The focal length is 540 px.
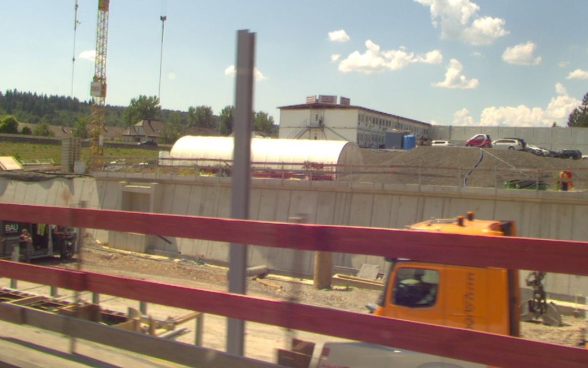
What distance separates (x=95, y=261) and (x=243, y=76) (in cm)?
2226

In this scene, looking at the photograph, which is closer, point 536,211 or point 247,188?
point 247,188

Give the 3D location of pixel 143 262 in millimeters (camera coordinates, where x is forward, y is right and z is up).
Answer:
(30196, -8295, -4177)

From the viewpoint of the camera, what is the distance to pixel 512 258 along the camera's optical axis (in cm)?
1167

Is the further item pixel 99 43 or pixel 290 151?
pixel 290 151

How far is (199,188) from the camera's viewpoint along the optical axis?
35.5 metres

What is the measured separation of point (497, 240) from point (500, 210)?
18.5 meters

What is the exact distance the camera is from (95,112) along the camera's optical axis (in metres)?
62.2

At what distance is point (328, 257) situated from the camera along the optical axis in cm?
2818

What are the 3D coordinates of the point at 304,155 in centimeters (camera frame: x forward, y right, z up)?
(6672, 125, 341)

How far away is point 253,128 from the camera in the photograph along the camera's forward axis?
27.8 feet

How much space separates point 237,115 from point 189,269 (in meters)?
22.5

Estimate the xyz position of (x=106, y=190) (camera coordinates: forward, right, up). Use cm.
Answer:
(3929, -1351, -43)

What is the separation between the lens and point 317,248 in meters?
28.4

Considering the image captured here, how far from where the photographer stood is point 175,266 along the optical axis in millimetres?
29765

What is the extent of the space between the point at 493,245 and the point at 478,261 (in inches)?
15.1

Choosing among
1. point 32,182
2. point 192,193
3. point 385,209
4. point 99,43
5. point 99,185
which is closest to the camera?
point 385,209

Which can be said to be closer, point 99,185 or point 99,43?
point 99,185

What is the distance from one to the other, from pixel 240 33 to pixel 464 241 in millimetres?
5375

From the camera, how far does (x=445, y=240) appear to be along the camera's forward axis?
33.4 ft

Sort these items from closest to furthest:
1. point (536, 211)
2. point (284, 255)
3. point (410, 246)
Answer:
point (410, 246)
point (536, 211)
point (284, 255)

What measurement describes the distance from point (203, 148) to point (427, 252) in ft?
218

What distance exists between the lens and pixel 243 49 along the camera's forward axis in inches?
325
